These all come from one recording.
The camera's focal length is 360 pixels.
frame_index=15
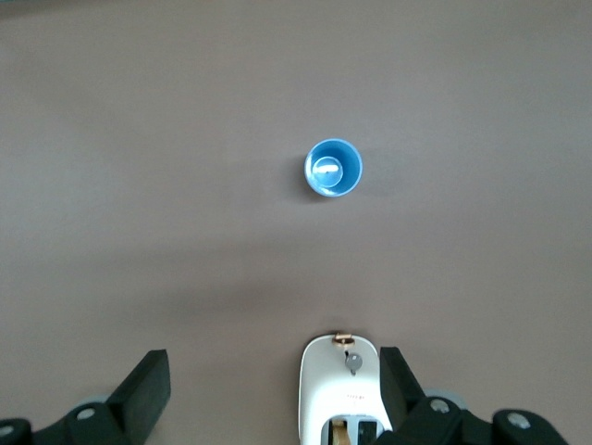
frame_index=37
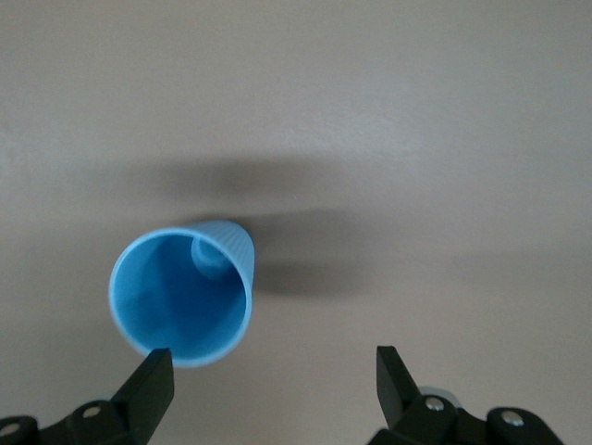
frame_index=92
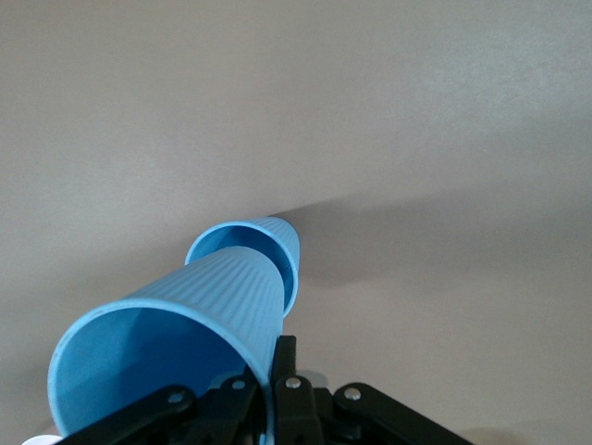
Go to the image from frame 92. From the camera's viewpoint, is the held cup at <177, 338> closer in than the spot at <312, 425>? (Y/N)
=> N
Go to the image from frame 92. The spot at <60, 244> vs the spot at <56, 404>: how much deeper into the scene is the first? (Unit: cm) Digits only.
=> 26.9
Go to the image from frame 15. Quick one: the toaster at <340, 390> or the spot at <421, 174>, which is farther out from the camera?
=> spot at <421, 174>
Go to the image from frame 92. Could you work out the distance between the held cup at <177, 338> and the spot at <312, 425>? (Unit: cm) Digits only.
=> 12.1
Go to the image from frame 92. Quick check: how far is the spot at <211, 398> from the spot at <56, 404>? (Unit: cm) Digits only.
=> 5.8
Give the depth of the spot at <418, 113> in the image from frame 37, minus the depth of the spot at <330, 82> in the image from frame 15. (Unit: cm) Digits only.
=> -32.4
